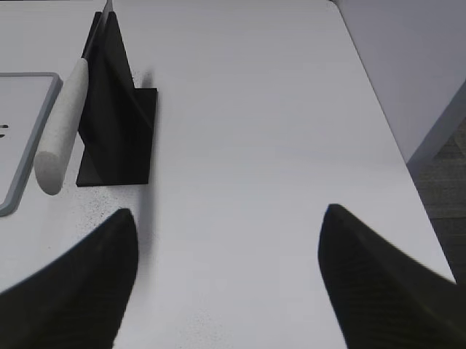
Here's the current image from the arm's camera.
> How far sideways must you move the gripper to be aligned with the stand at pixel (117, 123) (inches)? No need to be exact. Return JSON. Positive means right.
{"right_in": -5}
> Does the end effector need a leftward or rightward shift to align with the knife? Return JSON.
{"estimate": "left"}
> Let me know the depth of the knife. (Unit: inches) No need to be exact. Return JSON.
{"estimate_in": 10}
